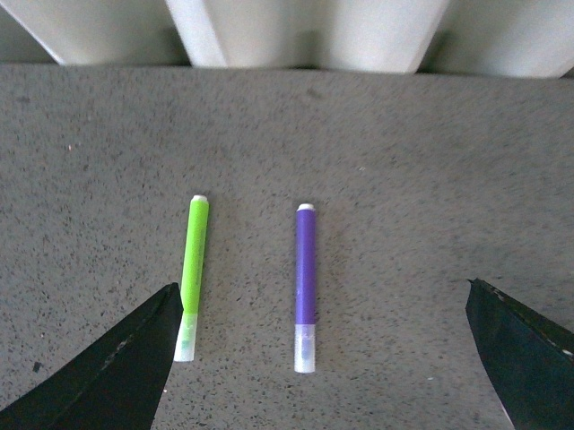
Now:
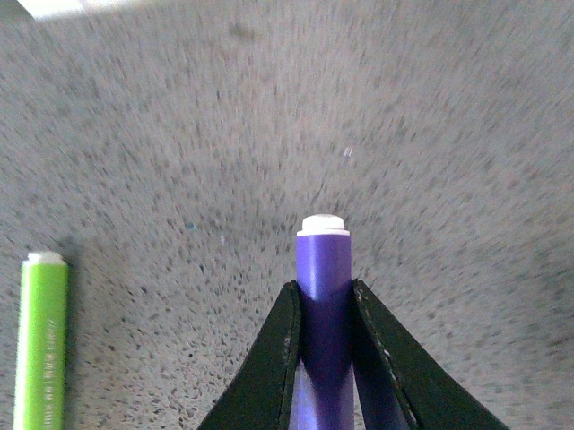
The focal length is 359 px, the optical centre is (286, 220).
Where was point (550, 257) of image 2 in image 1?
[459, 239]
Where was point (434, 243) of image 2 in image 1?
[400, 223]
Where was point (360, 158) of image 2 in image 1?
[368, 173]
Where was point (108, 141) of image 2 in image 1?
[234, 143]
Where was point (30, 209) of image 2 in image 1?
[190, 172]
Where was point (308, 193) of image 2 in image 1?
[338, 187]
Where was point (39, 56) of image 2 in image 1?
[199, 90]
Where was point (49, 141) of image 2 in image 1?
[202, 138]
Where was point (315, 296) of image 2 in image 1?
moved
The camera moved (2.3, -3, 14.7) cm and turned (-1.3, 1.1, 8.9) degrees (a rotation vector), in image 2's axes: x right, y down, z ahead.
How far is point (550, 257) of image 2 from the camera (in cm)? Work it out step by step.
In image 1: (459, 239)
Lens distortion: small
With the camera's turn undone = (459, 239) rotated by (1.3, -1.1, -8.9) degrees = (451, 205)
Parallax in x = 451 - 550 = -99 px
Pixels from centre = 451 - 286 = 165 px
Depth = (focal length * move right - pixels from centre * move ahead) / parallax = (359 * 2.3 - 165 * 14.7) / (-99) = (825.7 - 2425.5) / (-99) = -1599.8 / (-99) = 16.2 cm
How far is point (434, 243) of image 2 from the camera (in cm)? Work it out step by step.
In image 1: (400, 223)
Lens distortion: small
With the camera's turn undone = (400, 223) rotated by (1.3, -1.1, -8.9) degrees = (391, 198)
Parallax in y = 198 - 243 = -45 px
Pixels from centre = 198 - 220 = -22 px
Depth = (focal length * move down - pixels from centre * move ahead) / parallax = (359 * (-3) - (-22) * 14.7) / (-45) = (-1077 - (-323.4)) / (-45) = -753.6 / (-45) = 16.7 cm
